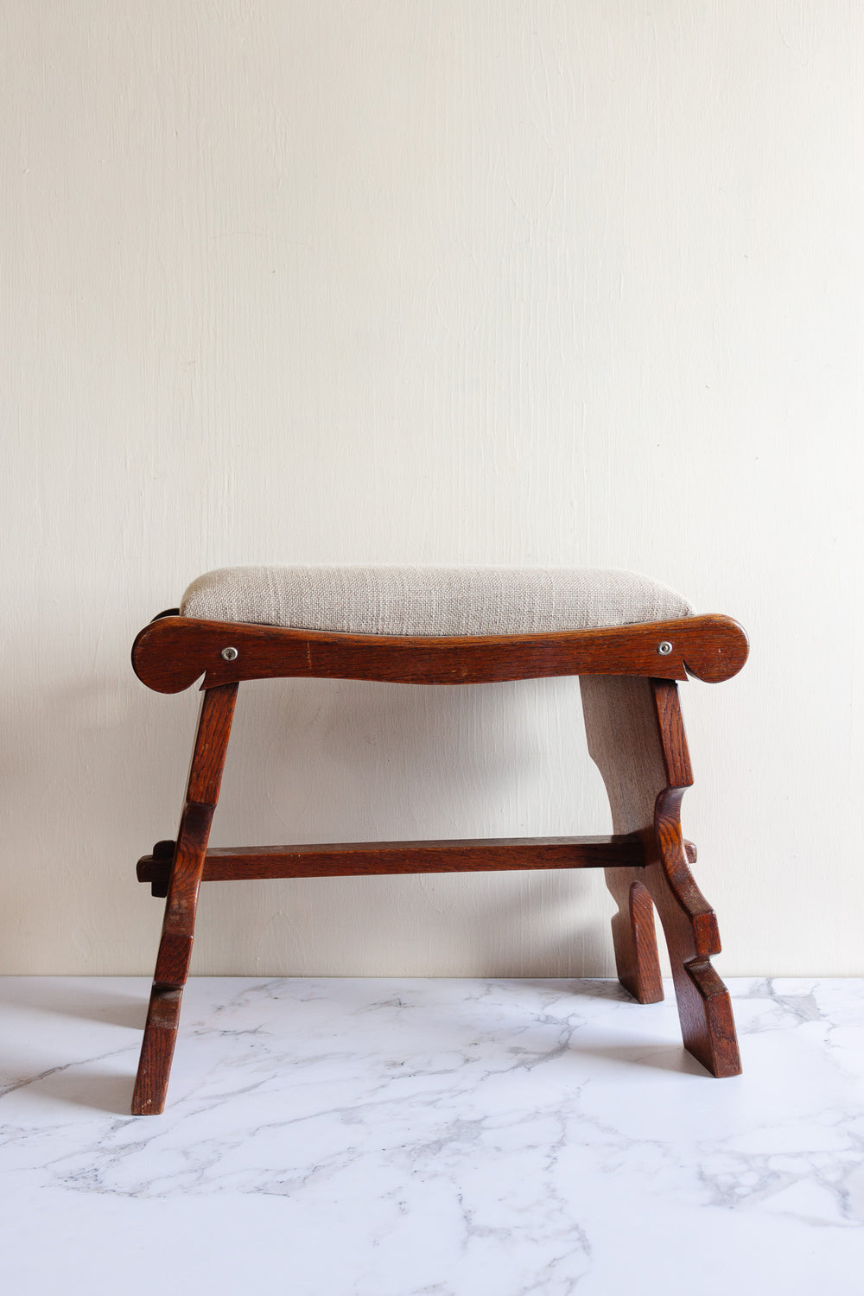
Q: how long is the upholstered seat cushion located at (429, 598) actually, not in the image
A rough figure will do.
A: Approx. 370 mm
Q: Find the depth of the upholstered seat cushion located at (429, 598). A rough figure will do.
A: Approx. 912 mm
